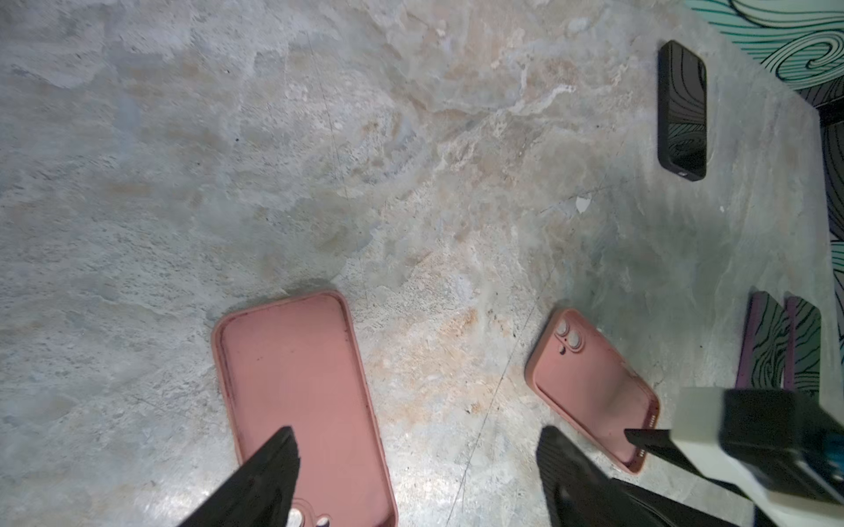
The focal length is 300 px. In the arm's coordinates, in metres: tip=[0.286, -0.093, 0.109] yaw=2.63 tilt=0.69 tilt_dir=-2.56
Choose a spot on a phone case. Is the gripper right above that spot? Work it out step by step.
Phone case: at (578, 374)
Spot straight below the gripper: (355, 378)
Gap right in the image ≈ 0.195 m
Gap up in the image ≈ -0.012 m
Image right, in the arm's axes = (cos(yaw), sin(yaw)) = (cos(2.63), sin(2.63)) = (-0.872, 0.490)
Image up, in the arm's axes = (-sin(yaw), cos(yaw)) = (-0.490, -0.872)
Move = gap right × image right + gap up × image up = 0.195 × (-0.872, 0.490) + (-0.012) × (-0.490, -0.872) = (-0.164, 0.106) m
Goal = tip + move = (0.286, -0.093) + (-0.164, 0.106) = (0.122, 0.013) m
Distance to move = √((-0.164)² + 0.106²) = 0.195 m
Lined up (within 0.02 m)? 0.195 ≥ 0.02, so no
